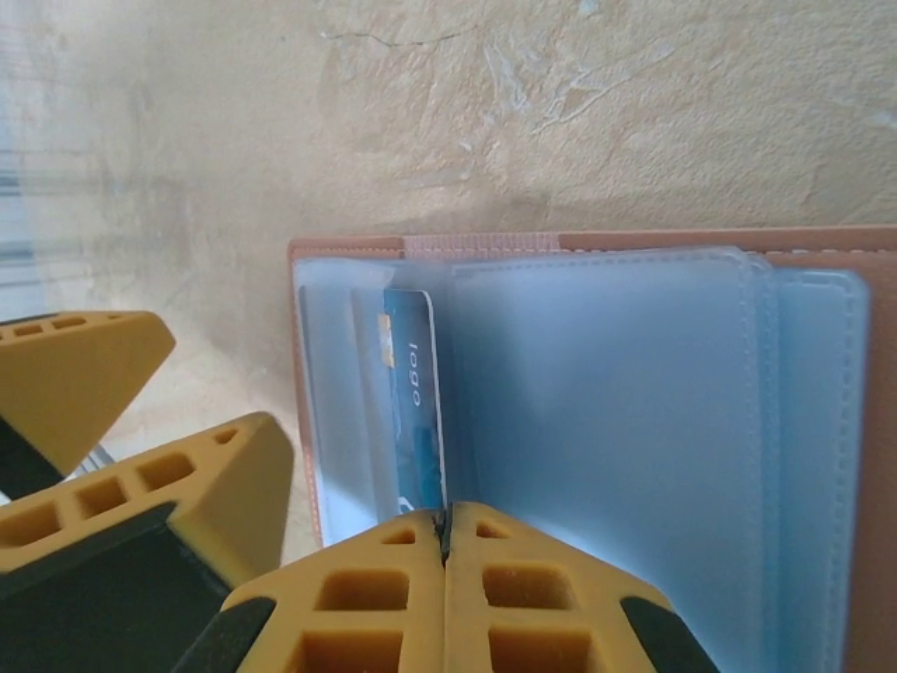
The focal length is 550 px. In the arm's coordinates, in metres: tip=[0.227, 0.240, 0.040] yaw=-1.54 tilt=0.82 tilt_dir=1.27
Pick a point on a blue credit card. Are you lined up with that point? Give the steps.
Blue credit card: pixel (414, 394)
Spot straight below the gripper: (543, 479)
Error right in the image ~ -0.025 m
Error up in the image ~ 0.015 m
Image right, in the arm's axes = (cos(yaw), sin(yaw)) = (cos(-1.54), sin(-1.54)) = (0.031, -1.000)
Image up, in the arm's axes = (-sin(yaw), cos(yaw)) = (1.000, 0.031)
Move = error right * image right + error up * image up = -0.025 * (0.031, -1.000) + 0.015 * (1.000, 0.031) = (0.014, 0.025) m
New position = tip + move = (0.227, 0.240) + (0.014, 0.025) = (0.241, 0.265) m
Distance to move = sqrt(0.014**2 + 0.025**2) = 0.029 m
Lined up (within 0.02 m)? 0.029 >= 0.02, so no
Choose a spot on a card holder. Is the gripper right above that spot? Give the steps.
Card holder: pixel (352, 251)
Spot straight below the gripper: (543, 479)
Error right in the image ~ -0.068 m
Error up in the image ~ 0.042 m
Image right, in the arm's axes = (cos(yaw), sin(yaw)) = (cos(-1.54), sin(-1.54)) = (0.031, -1.000)
Image up, in the arm's axes = (-sin(yaw), cos(yaw)) = (1.000, 0.031)
Move = error right * image right + error up * image up = -0.068 * (0.031, -1.000) + 0.042 * (1.000, 0.031) = (0.040, 0.069) m
New position = tip + move = (0.227, 0.240) + (0.040, 0.069) = (0.267, 0.309) m
Distance to move = sqrt(0.040**2 + 0.069**2) = 0.080 m
Lined up (within 0.02 m)? 0.080 >= 0.02, so no
